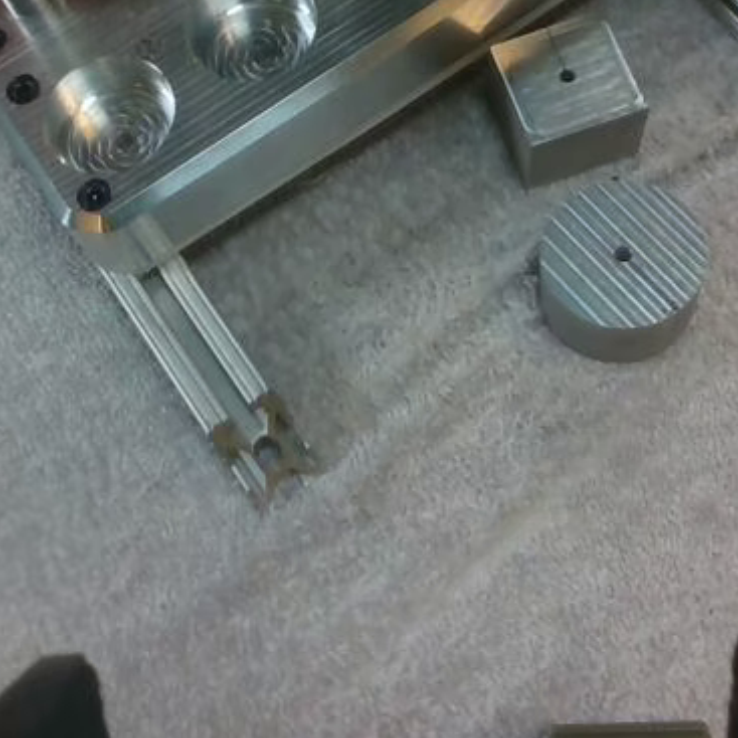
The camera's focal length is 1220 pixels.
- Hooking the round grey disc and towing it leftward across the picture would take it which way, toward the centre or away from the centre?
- Toward the centre.
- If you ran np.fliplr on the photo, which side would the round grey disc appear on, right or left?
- Left.
